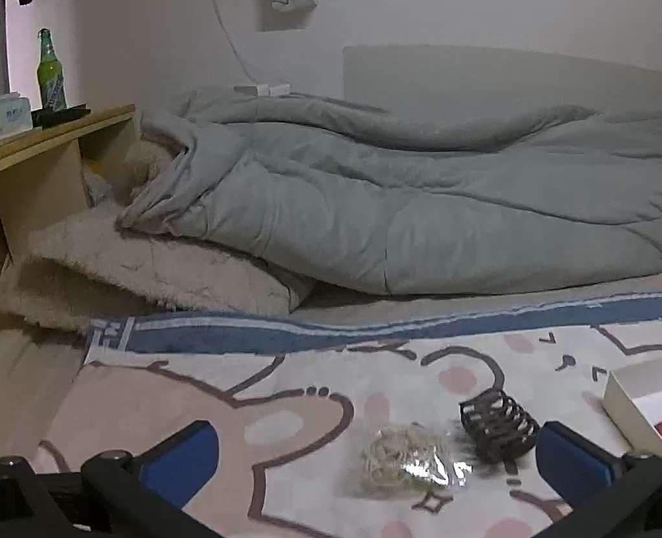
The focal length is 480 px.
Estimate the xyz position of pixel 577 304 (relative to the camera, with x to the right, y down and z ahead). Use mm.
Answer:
(379, 50, 675)

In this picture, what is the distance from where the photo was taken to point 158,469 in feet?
0.332

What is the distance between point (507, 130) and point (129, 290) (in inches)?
34.25

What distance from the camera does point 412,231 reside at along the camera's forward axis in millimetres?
767

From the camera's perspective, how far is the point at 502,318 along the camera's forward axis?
65.2 centimetres

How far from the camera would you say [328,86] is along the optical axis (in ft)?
3.889

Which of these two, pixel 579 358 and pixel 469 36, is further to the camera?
pixel 469 36

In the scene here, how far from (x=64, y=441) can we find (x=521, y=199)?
781 mm

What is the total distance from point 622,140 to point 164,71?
3.822 feet

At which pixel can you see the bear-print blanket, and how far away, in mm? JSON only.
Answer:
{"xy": [262, 424], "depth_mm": 507}

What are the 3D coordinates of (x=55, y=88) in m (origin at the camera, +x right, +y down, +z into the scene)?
(-0.703, -0.466, 1.019)

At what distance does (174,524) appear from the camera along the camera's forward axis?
0.226ft

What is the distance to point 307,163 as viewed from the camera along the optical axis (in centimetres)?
85.2

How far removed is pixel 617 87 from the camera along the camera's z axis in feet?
3.810

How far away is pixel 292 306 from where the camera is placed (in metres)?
0.768

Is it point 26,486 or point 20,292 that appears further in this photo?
point 20,292

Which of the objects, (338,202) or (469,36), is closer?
(338,202)

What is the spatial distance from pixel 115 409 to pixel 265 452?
0.610ft
